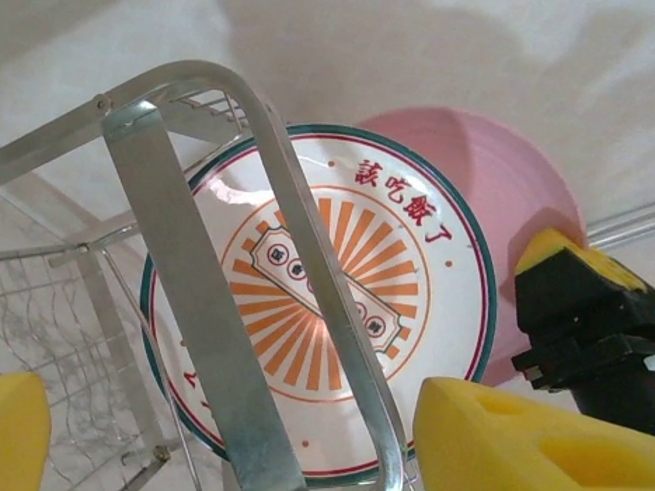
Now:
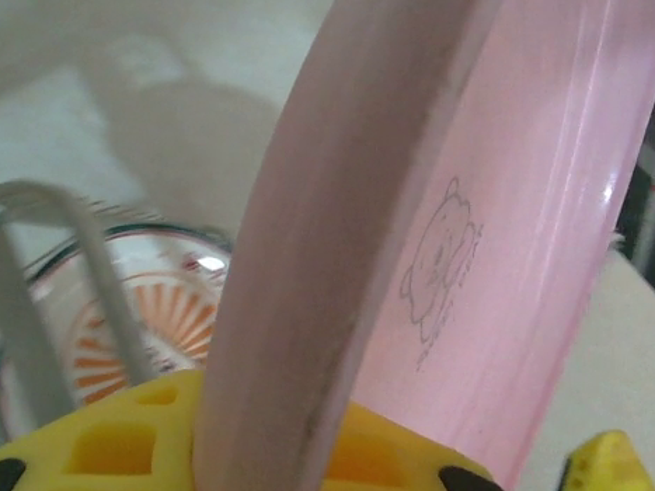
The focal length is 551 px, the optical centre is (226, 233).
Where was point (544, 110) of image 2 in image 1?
out of view
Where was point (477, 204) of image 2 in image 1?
out of view
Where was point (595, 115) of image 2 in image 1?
out of view
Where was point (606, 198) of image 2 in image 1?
out of view
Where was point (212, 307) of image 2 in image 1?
[390, 225]
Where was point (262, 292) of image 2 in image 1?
moved
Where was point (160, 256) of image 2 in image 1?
[329, 164]
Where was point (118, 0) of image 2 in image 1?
out of view
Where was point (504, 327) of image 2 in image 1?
out of view
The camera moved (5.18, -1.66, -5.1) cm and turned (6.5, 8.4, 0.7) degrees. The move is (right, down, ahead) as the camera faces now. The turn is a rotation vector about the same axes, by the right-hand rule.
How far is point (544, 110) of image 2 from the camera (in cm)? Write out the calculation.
In image 1: out of view, so can't triangulate
Depth ≈ 15.2 cm
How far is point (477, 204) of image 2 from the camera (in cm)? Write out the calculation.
In image 1: out of view, so can't triangulate
Depth ≈ 14.6 cm
